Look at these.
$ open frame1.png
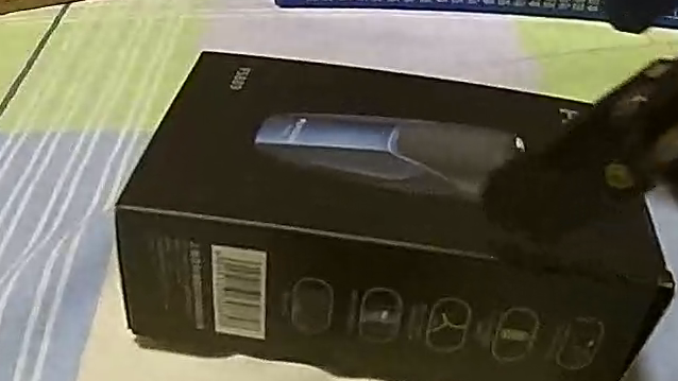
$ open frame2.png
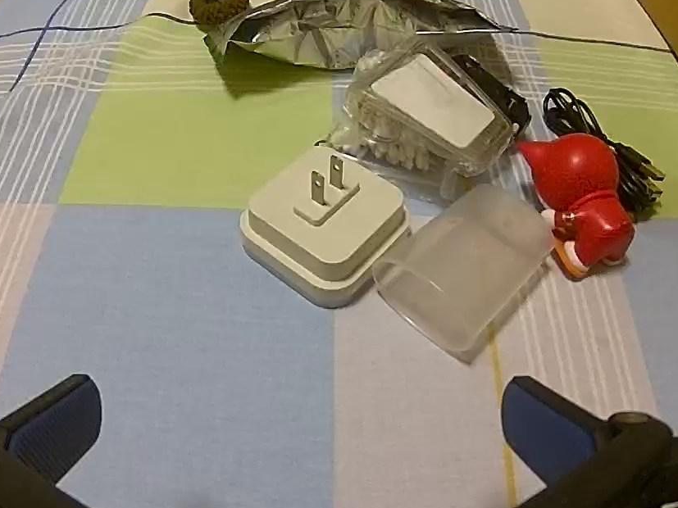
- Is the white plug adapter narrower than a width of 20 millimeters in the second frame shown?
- No
